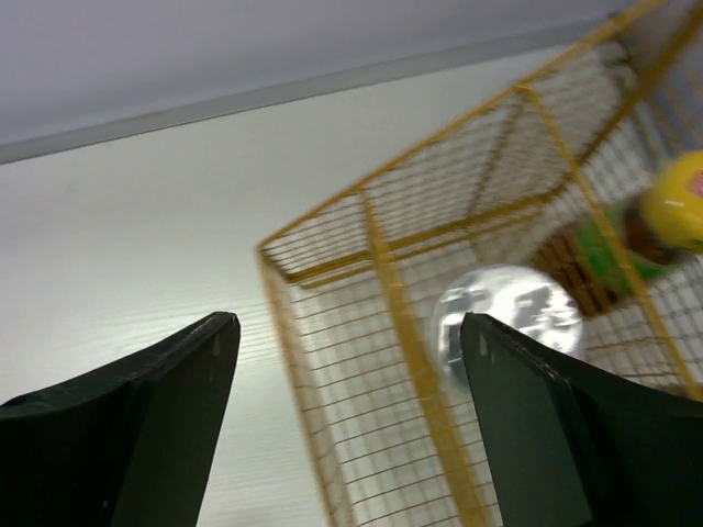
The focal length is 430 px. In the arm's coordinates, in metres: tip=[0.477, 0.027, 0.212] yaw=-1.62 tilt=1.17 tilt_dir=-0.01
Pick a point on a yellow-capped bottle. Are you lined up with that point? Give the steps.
Yellow-capped bottle: at (671, 209)
Where the gripper would land if lowered straight down: (377, 366)
Gap right in the picture ~ 0.105 m
Gap up in the picture ~ 0.031 m
Picture right, in the arm's axes = (cos(yaw), sin(yaw)) = (cos(-1.62), sin(-1.62)) = (-0.049, -0.999)
Picture up, in the arm's axes = (-sin(yaw), cos(yaw)) = (0.999, -0.049)
Move = gap right * picture right + gap up * picture up = 0.105 * (-0.049, -0.999) + 0.031 * (0.999, -0.049) = (0.026, -0.106) m
New position = tip + move = (0.477, 0.027) + (0.026, -0.106) = (0.503, -0.079) m
Length of the move = sqrt(0.026**2 + (-0.106)**2) = 0.109 m
Lined up (within 0.02 m)? 0.109 >= 0.02, so no
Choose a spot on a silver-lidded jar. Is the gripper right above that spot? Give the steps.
Silver-lidded jar: at (506, 312)
Where the gripper would land if lowered straight down: (377, 366)
Gap right in the picture ~ 0.060 m
Gap up in the picture ~ 0.006 m
Picture right, in the arm's axes = (cos(yaw), sin(yaw)) = (cos(-1.62), sin(-1.62)) = (-0.049, -0.999)
Picture up, in the arm's axes = (-sin(yaw), cos(yaw)) = (0.999, -0.049)
Move = gap right * picture right + gap up * picture up = 0.060 * (-0.049, -0.999) + 0.006 * (0.999, -0.049) = (0.003, -0.060) m
New position = tip + move = (0.477, 0.027) + (0.003, -0.060) = (0.480, -0.033) m
Length of the move = sqrt(0.003**2 + (-0.060)**2) = 0.060 m
Lined up (within 0.02 m)? 0.060 >= 0.02, so no
